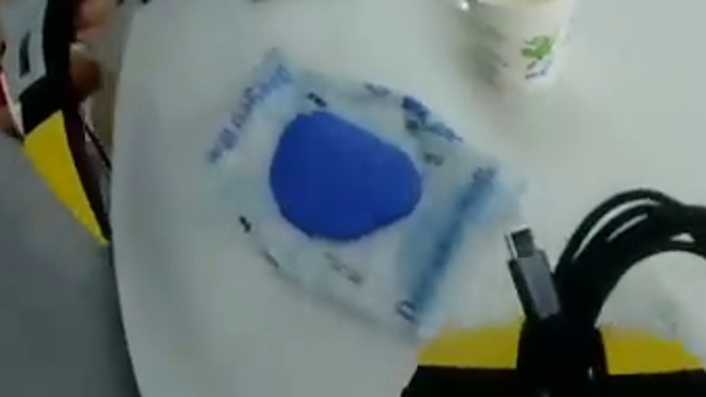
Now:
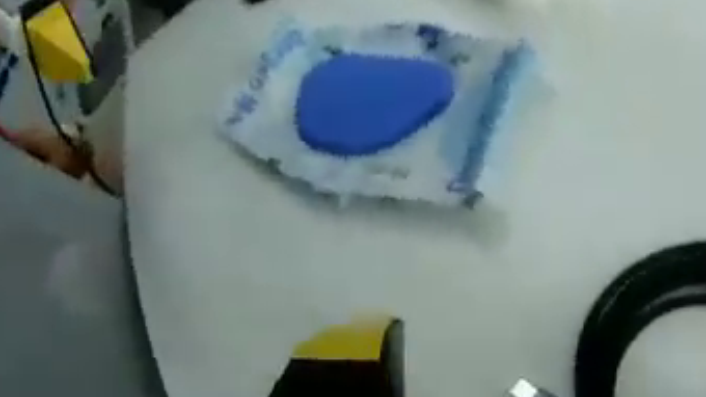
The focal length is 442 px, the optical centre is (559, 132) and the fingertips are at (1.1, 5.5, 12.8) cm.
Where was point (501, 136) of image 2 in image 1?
[454, 272]
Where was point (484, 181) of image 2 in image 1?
[432, 316]
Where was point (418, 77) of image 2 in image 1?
[388, 169]
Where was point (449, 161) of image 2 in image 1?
[403, 280]
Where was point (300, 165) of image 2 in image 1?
[267, 235]
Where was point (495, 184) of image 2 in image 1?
[441, 321]
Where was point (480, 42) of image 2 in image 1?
[457, 146]
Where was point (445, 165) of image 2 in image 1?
[398, 283]
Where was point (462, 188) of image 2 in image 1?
[411, 315]
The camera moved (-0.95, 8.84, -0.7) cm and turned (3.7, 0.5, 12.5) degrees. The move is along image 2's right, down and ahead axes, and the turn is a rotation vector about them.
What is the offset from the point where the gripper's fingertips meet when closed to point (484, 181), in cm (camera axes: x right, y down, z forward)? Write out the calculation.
Same point in image 1: (432, 316)
Lens distortion: too large to triangulate
Depth ≈ 17.8 cm
Right of the camera = (x - centre x) × depth / focal length = (484 - 559) × 17.8 / 442 = -3.0 cm
Down from the camera = (y - centre y) × depth / focal length = (181 - 132) × 17.8 / 442 = 2.0 cm
From the fingertips = (right, down, depth) - fingertips = (-3.0, 2.0, 17.8) - (1.1, 5.5, 12.8) = (-4.1, -3.5, 5.0) cm
Between the fingers? no
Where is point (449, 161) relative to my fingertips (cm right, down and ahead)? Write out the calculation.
Same point in image 1: (403, 280)
Lens distortion: too large to triangulate
Depth ≈ 20.3 cm
Right of the camera ≈ -5.2 cm
Down from the camera ≈ 1.3 cm
From the fingertips = (right, down, depth) - fingertips = (-5.2, 1.3, 20.3) - (1.1, 5.5, 12.8) = (-6.3, -4.2, 7.5) cm
Between the fingers? no
